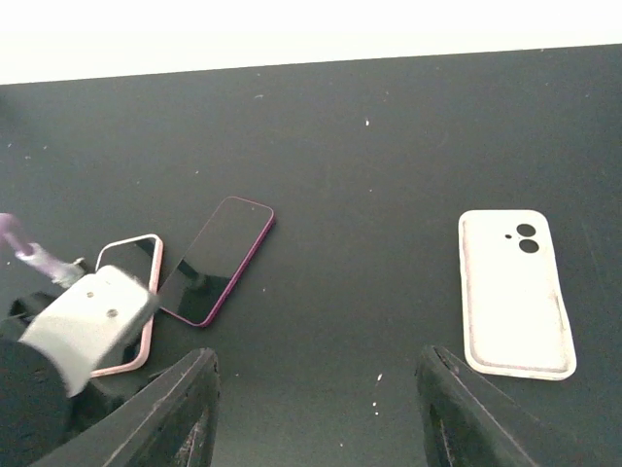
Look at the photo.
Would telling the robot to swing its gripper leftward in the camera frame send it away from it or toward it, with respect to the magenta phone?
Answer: Toward it.
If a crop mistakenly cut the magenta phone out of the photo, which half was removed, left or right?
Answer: Left.
